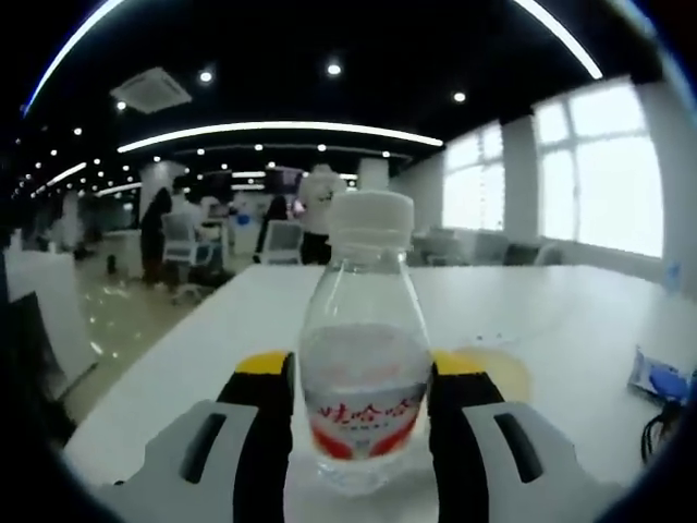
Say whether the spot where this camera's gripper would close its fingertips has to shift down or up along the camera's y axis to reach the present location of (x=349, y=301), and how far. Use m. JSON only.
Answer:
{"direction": "up", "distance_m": 0.035}

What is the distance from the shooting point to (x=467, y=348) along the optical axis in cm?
28.5

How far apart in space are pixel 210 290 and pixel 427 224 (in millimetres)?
4387

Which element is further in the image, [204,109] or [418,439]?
[204,109]

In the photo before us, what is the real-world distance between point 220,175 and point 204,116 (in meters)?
1.707

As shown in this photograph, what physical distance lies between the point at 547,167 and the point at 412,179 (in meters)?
4.056

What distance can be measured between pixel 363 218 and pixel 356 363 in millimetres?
48

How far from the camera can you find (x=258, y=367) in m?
0.085

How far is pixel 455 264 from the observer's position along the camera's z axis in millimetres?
2447

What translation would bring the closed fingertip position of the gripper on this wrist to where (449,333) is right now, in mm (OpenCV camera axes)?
(149, 75, 210)

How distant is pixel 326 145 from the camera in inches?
190.61

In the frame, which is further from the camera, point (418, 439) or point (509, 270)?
point (509, 270)

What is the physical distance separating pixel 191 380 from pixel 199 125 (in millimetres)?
4852

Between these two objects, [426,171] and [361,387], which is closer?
[361,387]

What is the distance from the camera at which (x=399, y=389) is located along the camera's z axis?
0.072 meters

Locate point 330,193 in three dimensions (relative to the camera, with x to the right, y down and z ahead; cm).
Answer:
(-28.2, -65.1, 235.2)

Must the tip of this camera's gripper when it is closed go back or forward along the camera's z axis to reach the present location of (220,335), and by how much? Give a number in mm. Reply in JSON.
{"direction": "forward", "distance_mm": 156}

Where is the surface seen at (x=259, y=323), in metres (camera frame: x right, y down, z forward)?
(-0.159, 0.109, 0.340)

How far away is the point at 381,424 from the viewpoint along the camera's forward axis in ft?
0.240

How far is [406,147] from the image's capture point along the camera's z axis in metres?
4.960

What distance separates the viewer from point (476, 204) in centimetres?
340.8

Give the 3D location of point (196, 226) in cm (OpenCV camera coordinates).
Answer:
(-175.3, -32.1, 206.3)

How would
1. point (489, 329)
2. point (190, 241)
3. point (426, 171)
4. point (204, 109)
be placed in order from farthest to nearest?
point (426, 171) > point (204, 109) > point (190, 241) > point (489, 329)

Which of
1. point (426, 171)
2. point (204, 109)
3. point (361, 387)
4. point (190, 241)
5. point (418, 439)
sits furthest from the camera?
point (426, 171)

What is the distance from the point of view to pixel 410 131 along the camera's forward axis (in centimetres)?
401.4

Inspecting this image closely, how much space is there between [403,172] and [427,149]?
128.5 cm

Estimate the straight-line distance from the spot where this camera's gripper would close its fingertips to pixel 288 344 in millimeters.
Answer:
199
